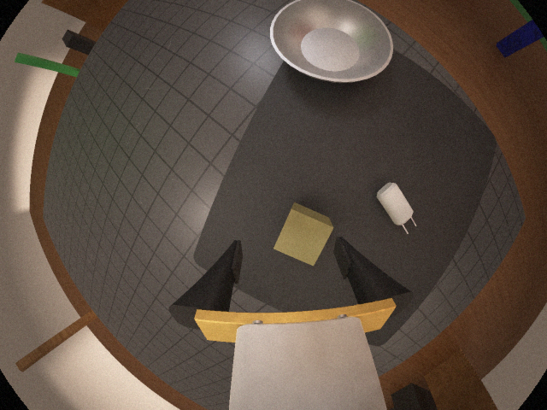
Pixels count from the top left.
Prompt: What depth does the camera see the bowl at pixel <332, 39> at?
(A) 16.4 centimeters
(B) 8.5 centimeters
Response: A

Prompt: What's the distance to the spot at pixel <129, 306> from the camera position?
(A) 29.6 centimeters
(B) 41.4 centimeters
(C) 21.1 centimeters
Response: A

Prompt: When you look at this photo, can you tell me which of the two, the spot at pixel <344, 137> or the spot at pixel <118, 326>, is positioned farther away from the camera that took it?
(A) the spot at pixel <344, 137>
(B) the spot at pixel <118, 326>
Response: B

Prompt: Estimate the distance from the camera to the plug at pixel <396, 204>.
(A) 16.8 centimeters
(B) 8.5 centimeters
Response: A

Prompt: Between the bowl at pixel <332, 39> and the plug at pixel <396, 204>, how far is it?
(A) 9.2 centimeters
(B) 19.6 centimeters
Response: B

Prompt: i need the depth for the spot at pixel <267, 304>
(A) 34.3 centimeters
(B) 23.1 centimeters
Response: B

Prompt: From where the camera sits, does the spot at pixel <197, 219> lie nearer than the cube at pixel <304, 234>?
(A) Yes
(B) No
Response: B

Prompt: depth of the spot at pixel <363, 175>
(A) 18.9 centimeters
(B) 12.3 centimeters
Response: A

